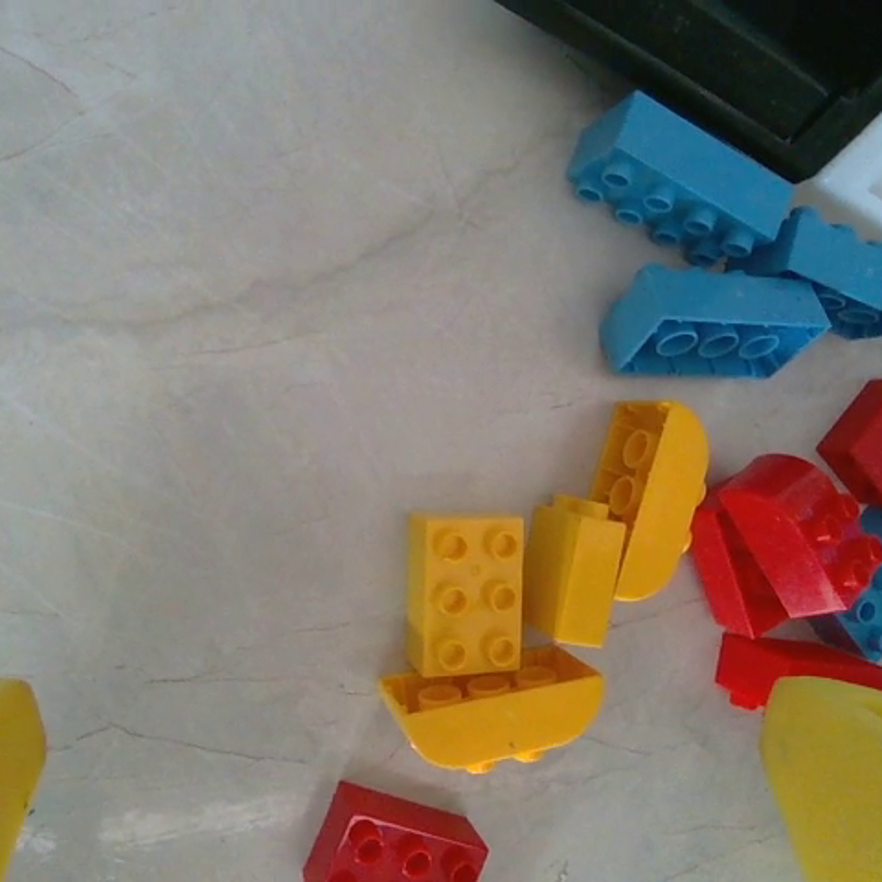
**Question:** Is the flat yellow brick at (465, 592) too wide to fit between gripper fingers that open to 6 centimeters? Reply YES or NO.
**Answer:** NO

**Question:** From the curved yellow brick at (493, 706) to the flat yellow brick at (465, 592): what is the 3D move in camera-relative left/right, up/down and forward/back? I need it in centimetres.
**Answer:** left by 0.8 / up by 3.2 / forward by 0.5

